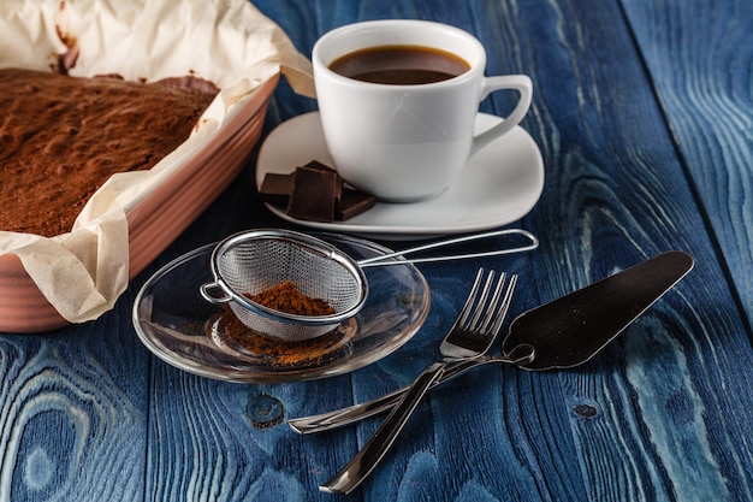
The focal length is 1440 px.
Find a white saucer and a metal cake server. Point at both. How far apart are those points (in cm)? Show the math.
White saucer: pixel (444, 213), depth ~ 75.6 cm
Metal cake server: pixel (547, 331), depth ~ 66.6 cm
Difference in the image plane ~ 7.2 cm
Depth difference = 75.6 - 66.6 = 9.0 cm
Total distance = sqrt(difference in the image plane**2 + depth difference**2) = sqrt(7.2**2 + 9.0**2) = 11.5 cm
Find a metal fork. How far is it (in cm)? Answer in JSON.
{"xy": [454, 350], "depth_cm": 66.5}
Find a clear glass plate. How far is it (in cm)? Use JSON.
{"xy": [259, 354], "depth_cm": 65.3}
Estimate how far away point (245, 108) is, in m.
0.737
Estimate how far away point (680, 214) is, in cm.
78.0
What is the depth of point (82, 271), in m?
0.645
